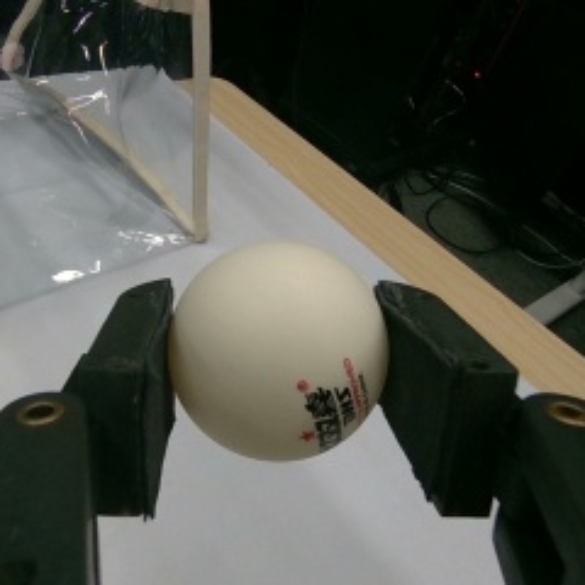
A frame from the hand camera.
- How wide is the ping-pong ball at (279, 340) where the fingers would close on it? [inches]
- Approx. 1.4in
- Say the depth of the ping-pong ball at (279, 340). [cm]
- Approx. 8.1cm
